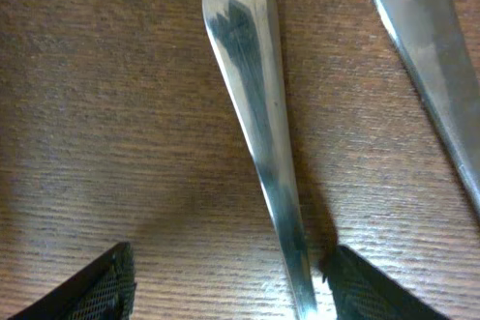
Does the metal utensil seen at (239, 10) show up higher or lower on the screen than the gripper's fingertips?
higher
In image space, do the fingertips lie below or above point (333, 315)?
above
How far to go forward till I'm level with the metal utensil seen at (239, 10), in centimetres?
1.9 centimetres
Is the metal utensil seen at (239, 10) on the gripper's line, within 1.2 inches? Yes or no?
no
